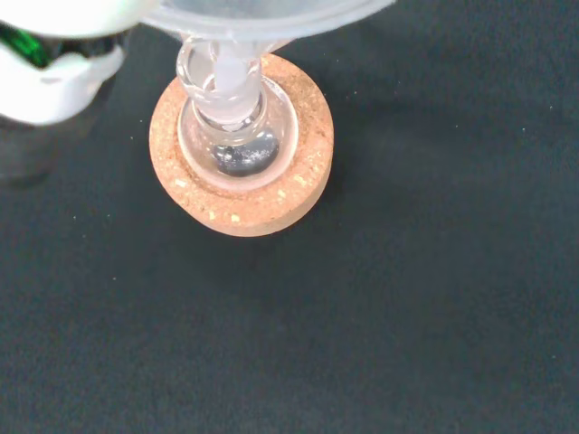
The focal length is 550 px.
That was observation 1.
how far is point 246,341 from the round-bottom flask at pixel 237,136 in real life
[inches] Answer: ~3.5 inches
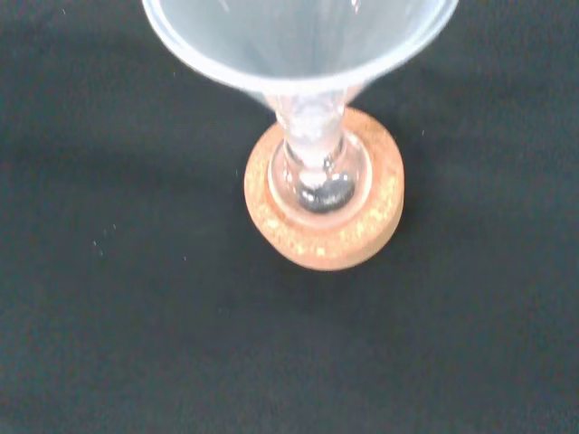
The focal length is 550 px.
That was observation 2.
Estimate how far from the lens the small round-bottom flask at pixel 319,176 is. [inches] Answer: ~9.8 inches
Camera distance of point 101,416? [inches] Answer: ~11.1 inches
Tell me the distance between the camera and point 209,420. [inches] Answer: ~10.7 inches
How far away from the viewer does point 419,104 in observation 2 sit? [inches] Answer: ~11.7 inches
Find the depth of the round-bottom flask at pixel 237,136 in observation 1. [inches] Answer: ~8.5 inches
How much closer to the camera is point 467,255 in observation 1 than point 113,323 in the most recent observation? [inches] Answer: 1.9 inches
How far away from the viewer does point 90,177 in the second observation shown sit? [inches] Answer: ~12.7 inches
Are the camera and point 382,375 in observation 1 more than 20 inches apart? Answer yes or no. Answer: no
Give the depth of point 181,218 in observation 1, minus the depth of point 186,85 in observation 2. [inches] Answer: -2.9 inches
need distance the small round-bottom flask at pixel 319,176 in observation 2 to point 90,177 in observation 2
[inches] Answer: ~5.8 inches
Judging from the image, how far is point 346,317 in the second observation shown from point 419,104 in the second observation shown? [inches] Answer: ~4.7 inches
